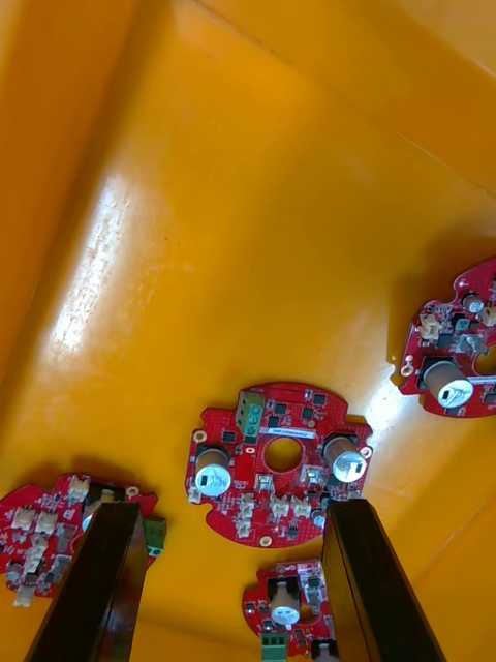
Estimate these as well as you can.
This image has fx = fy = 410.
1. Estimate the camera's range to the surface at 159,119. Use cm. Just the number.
14.9
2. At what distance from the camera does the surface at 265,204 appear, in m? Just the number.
0.163
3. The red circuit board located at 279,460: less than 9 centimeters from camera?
no
